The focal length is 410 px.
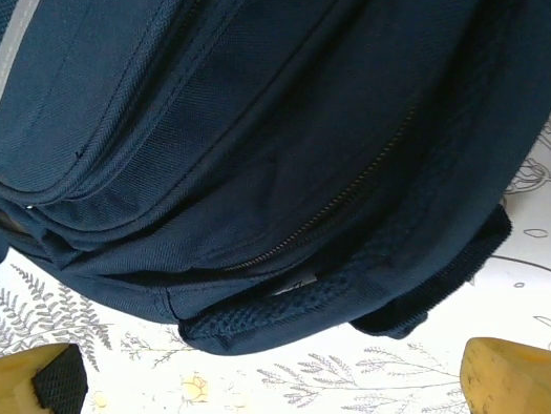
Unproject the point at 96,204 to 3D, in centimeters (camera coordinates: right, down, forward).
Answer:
(-7.1, -0.1, 16.0)

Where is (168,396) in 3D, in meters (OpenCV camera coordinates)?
(-0.058, 0.103, 0.221)

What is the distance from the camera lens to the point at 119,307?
0.171 meters

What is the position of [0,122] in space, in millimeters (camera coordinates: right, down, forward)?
(-109, -33, 158)

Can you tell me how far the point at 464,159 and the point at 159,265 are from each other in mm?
106

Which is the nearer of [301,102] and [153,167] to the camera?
[301,102]

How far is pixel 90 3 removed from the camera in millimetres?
129

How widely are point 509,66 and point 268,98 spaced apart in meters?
0.064

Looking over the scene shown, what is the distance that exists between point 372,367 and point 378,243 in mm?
81

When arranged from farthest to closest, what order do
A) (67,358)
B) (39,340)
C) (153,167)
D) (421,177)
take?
(39,340) > (153,167) > (421,177) > (67,358)

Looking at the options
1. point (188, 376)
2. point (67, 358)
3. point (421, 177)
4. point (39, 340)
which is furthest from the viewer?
point (39, 340)

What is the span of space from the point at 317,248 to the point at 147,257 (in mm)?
63

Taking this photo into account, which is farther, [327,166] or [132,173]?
[132,173]

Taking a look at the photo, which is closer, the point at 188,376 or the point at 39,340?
the point at 188,376

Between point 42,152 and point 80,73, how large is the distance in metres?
0.035

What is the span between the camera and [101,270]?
163 millimetres

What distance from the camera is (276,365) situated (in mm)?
192

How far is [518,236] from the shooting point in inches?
5.83

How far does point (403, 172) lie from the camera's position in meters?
0.116

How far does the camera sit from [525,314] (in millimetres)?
149

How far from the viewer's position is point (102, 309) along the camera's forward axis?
0.774ft

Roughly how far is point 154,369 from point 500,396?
187 millimetres

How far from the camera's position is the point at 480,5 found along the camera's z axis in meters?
0.108
